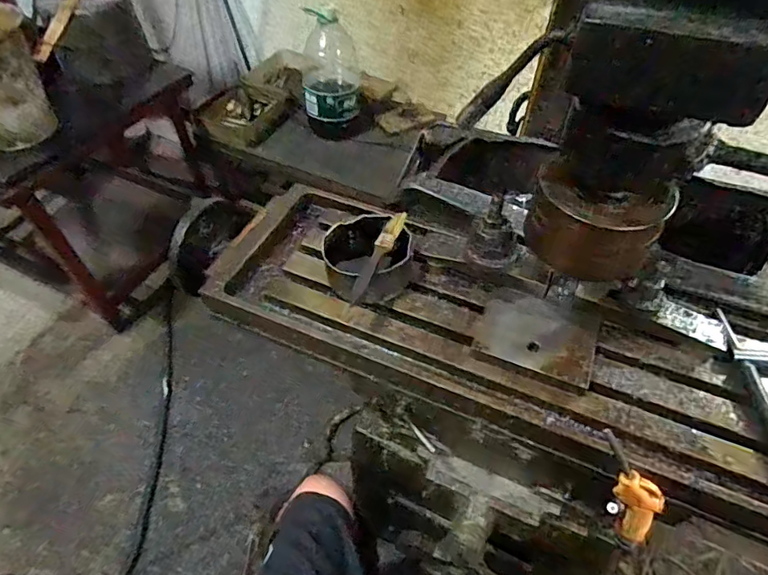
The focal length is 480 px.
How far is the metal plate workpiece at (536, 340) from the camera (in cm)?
55.1
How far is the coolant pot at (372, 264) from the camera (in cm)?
60.3
